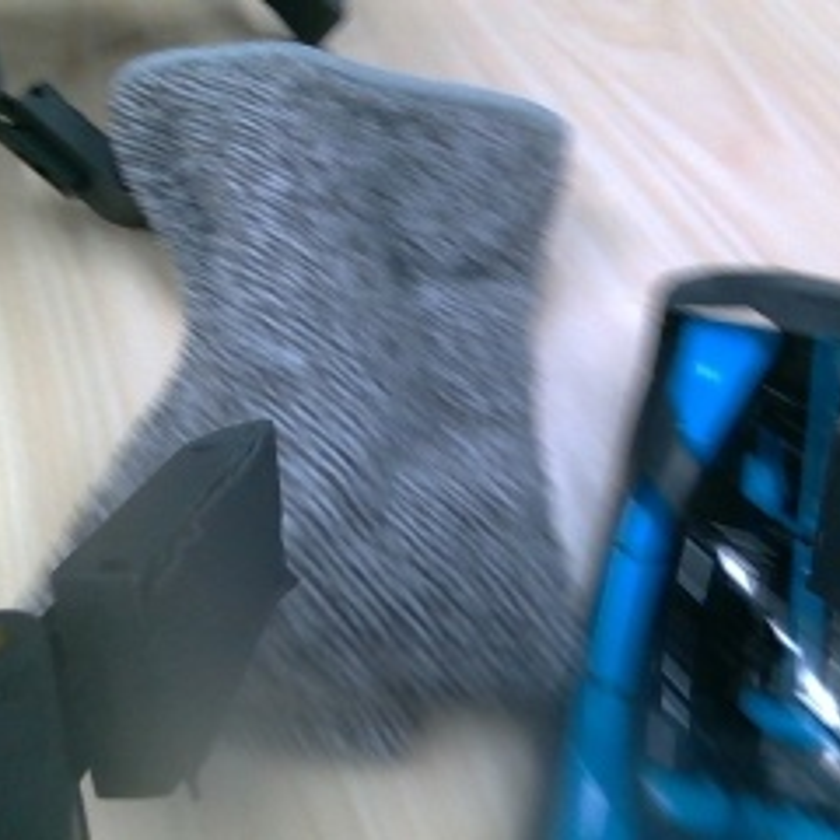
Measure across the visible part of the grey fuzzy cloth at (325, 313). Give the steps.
True span ≈ 14.9 cm
Opposite edges: (325, 54), (325, 747)
Apparent span = 747 - 54 = 693 px
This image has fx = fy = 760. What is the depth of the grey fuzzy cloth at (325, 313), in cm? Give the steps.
Distance = focal length × true span / apparent span = 760 × 14.9 / 693 = 16.3 cm
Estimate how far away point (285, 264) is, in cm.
16.3
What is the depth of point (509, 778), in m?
0.14
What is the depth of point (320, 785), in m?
0.14
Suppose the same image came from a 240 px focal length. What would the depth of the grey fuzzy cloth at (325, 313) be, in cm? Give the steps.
Distance = focal length × true span / apparent span = 240 × 14.9 / 693 = 5.2 cm
